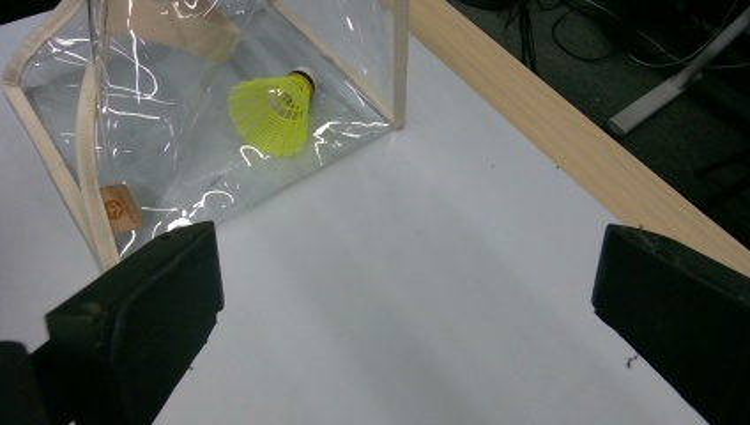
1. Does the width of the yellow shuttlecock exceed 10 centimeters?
No
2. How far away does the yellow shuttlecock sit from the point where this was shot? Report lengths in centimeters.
30 centimeters
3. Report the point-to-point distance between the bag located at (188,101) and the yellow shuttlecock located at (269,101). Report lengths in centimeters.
8 centimeters
